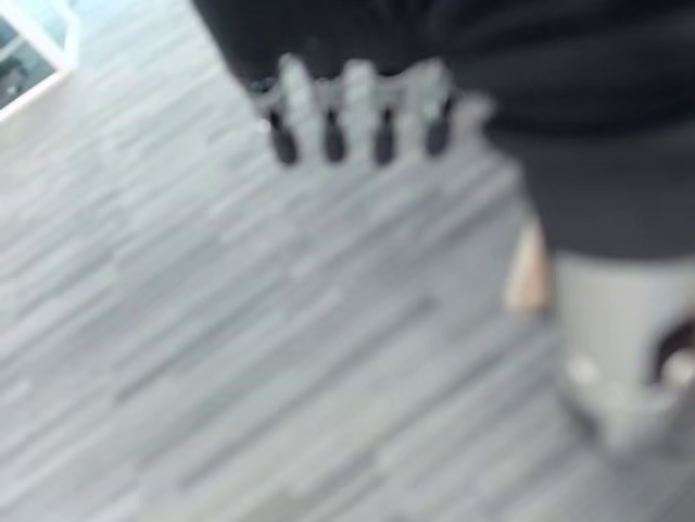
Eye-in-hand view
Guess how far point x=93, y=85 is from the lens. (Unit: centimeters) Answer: Around 110 centimeters.
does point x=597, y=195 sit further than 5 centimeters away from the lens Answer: Yes.
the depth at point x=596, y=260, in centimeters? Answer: Around 13 centimeters.
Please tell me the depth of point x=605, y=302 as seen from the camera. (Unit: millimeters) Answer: Around 143 millimeters.
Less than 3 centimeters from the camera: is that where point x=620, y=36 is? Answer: No.
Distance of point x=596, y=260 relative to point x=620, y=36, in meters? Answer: Around 0.08 meters.
